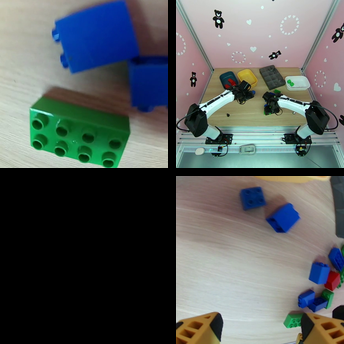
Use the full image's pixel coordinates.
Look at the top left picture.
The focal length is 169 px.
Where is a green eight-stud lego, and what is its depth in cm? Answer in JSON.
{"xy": [79, 138], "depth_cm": 10.0}
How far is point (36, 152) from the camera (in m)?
0.14
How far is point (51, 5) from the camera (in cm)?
8.5
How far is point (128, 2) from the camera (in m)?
0.08
